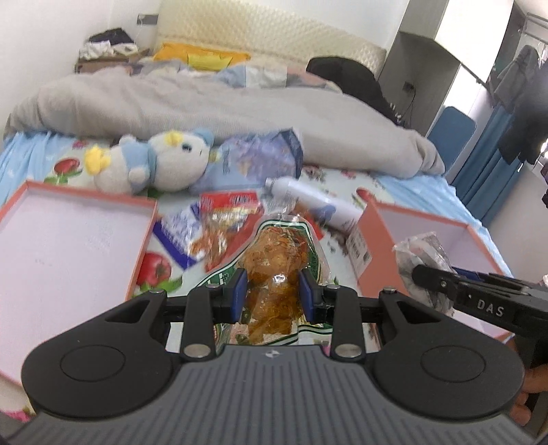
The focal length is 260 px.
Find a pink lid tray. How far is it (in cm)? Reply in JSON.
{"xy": [69, 246], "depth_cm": 30.6}
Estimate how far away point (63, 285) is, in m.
0.258
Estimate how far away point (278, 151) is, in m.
0.546
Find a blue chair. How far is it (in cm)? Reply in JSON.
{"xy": [452, 130], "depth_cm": 153.7}
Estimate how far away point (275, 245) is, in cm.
16.2
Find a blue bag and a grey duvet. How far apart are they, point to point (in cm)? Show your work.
Blue bag: pixel (260, 157), depth ≈ 53.6 cm
Grey duvet: pixel (206, 103), depth ≈ 68.0 cm
Gap across the image ≈ 26.6 cm
Depth gap = 68.0 − 53.6 = 14.4 cm
Straight-line distance = √(gap across the image² + depth gap²) = √(26.6² + 14.4²) = 30.2 cm
